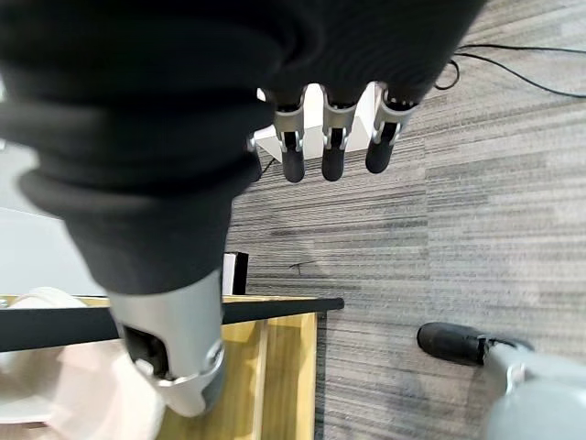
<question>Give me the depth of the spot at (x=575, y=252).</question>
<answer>That's 46.3 centimetres.</answer>
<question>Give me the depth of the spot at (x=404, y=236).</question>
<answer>That's 58.2 centimetres.</answer>
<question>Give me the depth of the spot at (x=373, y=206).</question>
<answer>That's 62.1 centimetres.</answer>
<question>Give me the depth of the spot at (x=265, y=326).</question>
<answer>That's 37.2 centimetres.</answer>
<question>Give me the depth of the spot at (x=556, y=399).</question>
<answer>That's 24.5 centimetres.</answer>
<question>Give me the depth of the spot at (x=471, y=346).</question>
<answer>That's 47.4 centimetres.</answer>
